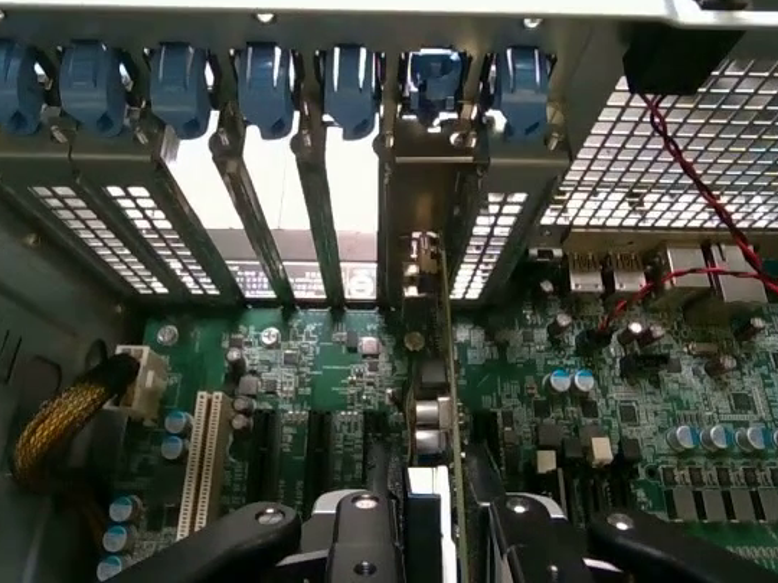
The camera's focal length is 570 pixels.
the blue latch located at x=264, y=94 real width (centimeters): 1.2
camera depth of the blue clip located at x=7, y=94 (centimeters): 12.8
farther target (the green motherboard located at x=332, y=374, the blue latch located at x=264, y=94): green motherboard
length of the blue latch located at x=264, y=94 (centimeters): 2.2
